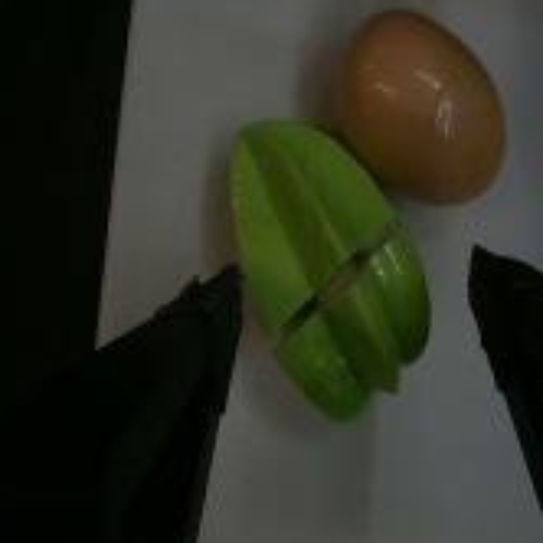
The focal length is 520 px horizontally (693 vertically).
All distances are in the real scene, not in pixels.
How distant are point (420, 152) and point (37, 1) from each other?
14.1cm

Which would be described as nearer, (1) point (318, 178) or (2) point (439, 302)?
(1) point (318, 178)

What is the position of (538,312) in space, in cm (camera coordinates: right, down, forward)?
(5.6, 0.7, 10.2)

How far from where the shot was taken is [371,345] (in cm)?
14.7

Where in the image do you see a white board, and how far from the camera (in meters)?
(214,1), 0.191 meters

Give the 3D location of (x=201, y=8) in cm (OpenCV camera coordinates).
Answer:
(-2.6, -7.4, 19.1)

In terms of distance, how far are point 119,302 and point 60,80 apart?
63 mm

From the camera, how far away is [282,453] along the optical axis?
188mm

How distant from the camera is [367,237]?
0.150 m

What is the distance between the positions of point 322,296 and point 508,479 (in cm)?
10.3

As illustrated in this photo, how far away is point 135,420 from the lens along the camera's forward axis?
0.084 meters

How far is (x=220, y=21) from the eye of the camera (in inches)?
7.51

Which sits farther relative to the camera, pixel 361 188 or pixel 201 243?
pixel 201 243

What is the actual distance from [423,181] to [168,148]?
9.1cm

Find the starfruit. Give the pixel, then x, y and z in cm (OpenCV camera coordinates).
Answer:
(332, 273), at (1.8, 0.0, 14.8)

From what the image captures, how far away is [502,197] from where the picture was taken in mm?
196

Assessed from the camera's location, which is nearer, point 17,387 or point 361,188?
point 361,188

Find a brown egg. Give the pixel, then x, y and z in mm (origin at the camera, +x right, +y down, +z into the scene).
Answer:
(413, 99), at (44, -40, 154)

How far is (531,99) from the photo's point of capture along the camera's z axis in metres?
0.198

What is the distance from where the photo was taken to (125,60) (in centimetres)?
18.9
